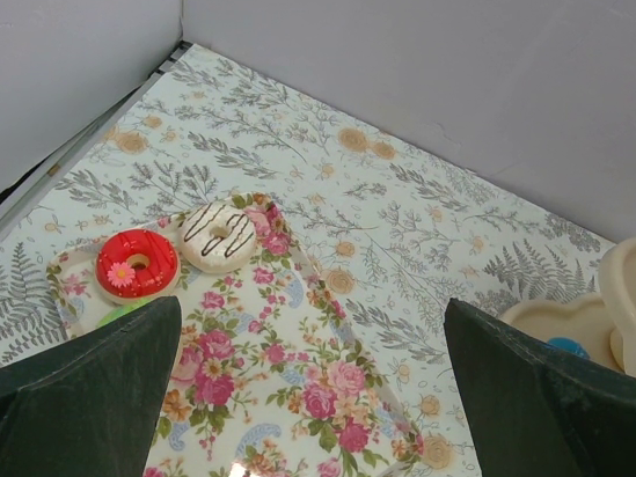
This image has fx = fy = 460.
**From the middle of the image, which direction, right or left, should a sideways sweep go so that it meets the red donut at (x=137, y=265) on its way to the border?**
Left.

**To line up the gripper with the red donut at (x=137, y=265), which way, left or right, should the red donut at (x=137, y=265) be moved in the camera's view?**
Right.

